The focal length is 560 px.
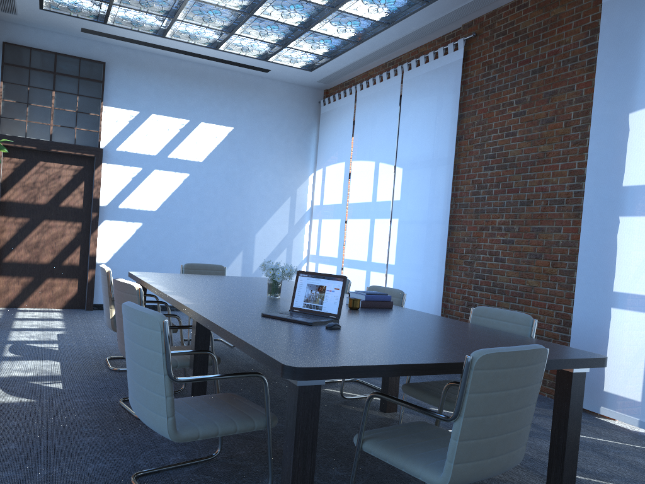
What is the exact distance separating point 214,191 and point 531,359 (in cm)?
757

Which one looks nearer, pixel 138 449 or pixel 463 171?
pixel 138 449

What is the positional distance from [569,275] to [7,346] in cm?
548

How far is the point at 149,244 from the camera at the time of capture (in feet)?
28.9

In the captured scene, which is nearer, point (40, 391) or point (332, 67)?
point (40, 391)

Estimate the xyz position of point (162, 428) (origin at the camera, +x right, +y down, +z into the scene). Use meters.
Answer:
(-0.70, 0.72, 2.46)

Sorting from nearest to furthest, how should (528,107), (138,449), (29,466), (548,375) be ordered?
1. (29,466)
2. (138,449)
3. (548,375)
4. (528,107)

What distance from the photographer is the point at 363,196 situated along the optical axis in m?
8.37

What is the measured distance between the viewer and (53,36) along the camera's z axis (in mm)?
8011

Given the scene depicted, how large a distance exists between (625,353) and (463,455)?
3.00m

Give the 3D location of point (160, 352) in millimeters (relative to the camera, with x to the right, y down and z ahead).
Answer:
(-698, 380, 2403)

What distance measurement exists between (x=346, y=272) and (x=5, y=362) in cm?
496

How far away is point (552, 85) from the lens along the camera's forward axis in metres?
5.39

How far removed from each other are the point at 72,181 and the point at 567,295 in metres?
6.94

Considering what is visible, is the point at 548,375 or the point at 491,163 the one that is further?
the point at 491,163

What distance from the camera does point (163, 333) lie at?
239 centimetres

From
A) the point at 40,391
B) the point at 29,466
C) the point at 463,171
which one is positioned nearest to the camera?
the point at 29,466

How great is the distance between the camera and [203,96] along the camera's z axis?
9.02 meters

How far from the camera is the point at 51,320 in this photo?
7.29 meters

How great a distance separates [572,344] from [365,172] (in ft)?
14.1

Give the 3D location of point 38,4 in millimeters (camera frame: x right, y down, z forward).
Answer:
(-3591, -3276, 7048)

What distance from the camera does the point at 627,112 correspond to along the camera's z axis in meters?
4.59

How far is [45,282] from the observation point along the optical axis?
8.23m
